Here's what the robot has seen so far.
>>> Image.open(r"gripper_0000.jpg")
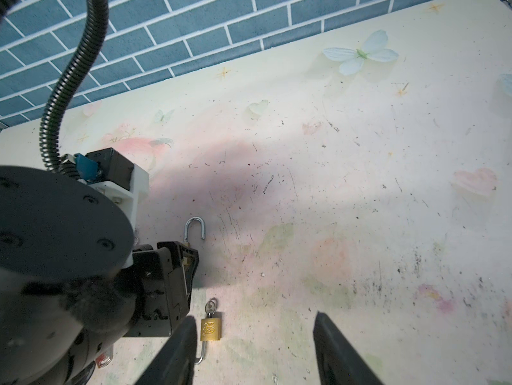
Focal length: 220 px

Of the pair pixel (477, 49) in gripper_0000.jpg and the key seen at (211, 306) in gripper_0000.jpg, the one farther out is pixel (477, 49) in gripper_0000.jpg.
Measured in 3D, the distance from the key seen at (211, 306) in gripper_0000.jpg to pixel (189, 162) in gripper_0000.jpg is 209 millimetres.
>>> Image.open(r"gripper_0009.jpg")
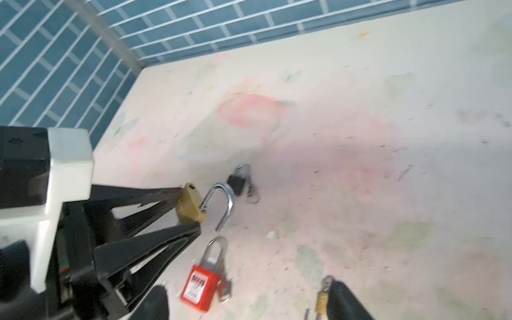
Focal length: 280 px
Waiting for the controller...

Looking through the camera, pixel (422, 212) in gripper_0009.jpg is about 336 millimetres away.
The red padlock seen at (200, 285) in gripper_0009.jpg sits 389 millimetres from the camera.
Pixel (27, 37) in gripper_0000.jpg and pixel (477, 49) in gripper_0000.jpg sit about 800 millimetres from each other.
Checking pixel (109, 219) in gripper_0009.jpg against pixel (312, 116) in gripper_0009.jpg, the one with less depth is pixel (109, 219) in gripper_0009.jpg.
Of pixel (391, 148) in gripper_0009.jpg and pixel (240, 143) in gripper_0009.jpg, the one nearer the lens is pixel (391, 148) in gripper_0009.jpg.
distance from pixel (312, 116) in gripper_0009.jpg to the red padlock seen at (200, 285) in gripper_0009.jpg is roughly 292 millimetres
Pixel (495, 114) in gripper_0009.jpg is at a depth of 351 millimetres.
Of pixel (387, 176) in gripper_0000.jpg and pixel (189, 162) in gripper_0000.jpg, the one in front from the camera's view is pixel (387, 176) in gripper_0000.jpg.
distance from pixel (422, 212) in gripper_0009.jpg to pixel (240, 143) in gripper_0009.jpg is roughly 291 millimetres
